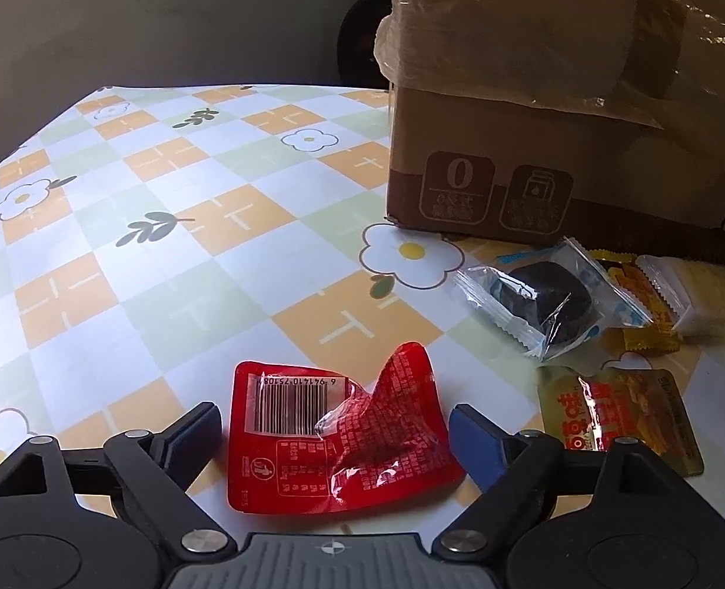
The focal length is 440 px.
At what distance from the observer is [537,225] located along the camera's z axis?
23.0 cm

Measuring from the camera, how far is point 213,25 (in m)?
0.975

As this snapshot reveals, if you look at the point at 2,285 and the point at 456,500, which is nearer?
the point at 456,500

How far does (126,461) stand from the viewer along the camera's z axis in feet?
0.259

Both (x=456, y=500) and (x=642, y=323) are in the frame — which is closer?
(x=456, y=500)

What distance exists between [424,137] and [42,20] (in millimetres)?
986

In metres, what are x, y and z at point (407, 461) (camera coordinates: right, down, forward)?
(0.016, 0.056, 0.140)

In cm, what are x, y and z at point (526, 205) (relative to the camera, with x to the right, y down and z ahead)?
(8.8, -4.8, 22.2)

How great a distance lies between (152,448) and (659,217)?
0.883ft

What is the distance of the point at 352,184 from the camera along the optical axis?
10.93 inches

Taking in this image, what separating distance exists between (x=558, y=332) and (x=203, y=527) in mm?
159

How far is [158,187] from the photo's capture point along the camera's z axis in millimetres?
268

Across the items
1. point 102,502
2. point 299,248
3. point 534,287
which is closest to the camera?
point 102,502

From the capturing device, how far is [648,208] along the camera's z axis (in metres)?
0.210

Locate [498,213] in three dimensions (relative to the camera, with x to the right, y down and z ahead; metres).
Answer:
(0.074, -0.044, 0.228)

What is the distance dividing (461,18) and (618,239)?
0.154 meters

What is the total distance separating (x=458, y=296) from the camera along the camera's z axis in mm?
212

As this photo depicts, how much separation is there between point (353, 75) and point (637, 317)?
126.9cm

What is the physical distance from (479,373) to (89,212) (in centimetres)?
25.4

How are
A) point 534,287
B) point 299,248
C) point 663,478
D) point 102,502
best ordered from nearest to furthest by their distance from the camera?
point 663,478, point 102,502, point 534,287, point 299,248

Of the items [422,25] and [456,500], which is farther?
[422,25]

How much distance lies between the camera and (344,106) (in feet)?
1.255

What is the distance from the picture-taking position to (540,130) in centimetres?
19.0
